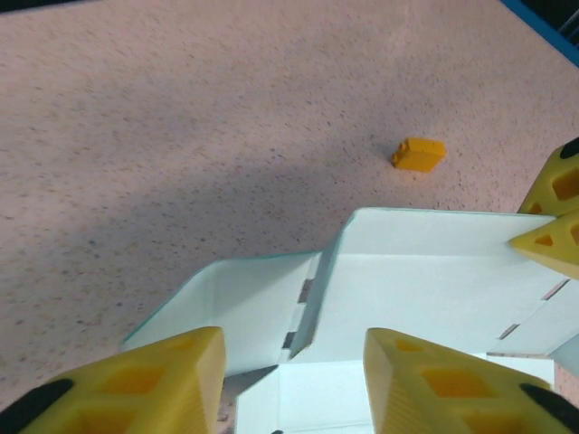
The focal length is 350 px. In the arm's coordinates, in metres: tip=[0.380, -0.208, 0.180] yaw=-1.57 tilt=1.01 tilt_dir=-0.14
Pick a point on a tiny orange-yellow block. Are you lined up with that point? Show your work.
Tiny orange-yellow block: at (418, 154)
Spot straight below the gripper: (248, 381)
Error right in the picture: about 0.149 m
Error up in the picture: about 0.202 m
Picture right, in the arm's axes = (cos(yaw), sin(yaw)) = (cos(-1.57), sin(-1.57)) = (0.001, -1.000)
Picture up, in the arm's axes = (-sin(yaw), cos(yaw)) = (1.000, 0.001)
Move = error right * picture right + error up * picture up = 0.149 * (0.001, -1.000) + 0.202 * (1.000, 0.001) = (0.202, -0.149) m
New position = tip + move = (0.380, -0.208) + (0.202, -0.149) = (0.582, -0.357) m
Distance to move = sqrt(0.202^2 + (-0.149)^2) = 0.251 m
Lined up (within 0.02 m)? 0.251 >= 0.02, so no
